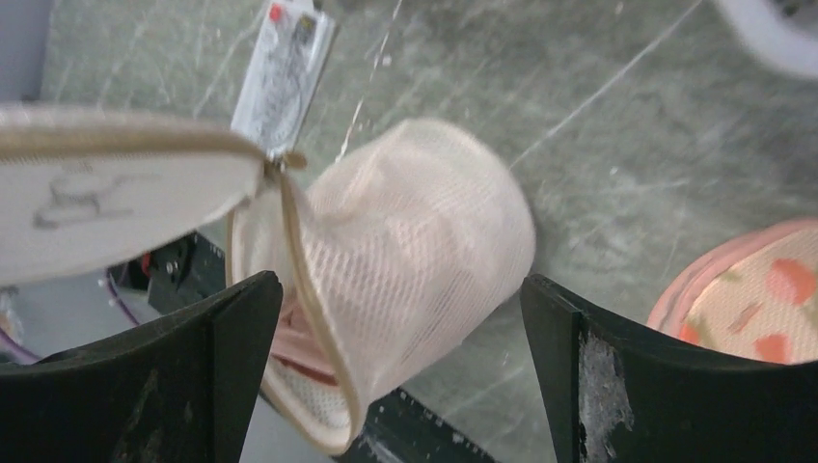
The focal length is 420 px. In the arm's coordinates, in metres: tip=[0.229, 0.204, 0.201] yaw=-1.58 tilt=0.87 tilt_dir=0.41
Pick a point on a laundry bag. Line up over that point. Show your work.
Laundry bag: pixel (737, 306)
Spot straight below the gripper: (489, 244)
Gap right in the picture ≈ 0.135 m
Gap up in the picture ≈ -0.036 m
Picture right, in the arm's axes = (cos(yaw), sin(yaw)) = (cos(-1.58), sin(-1.58)) = (-0.009, -1.000)
Picture up, in the arm's axes = (-sin(yaw), cos(yaw)) = (1.000, -0.009)
Move = gap right × picture right + gap up × picture up = 0.135 × (-0.009, -1.000) + (-0.036) × (1.000, -0.009) = (-0.037, -0.135) m
Goal = tip + move = (0.229, 0.204) + (-0.037, -0.135) = (0.192, 0.069) m
Length of the move = √((-0.037)² + (-0.135)²) = 0.140 m
Lined up before moving (within 0.02 m)? 0.140 ≥ 0.02, so no
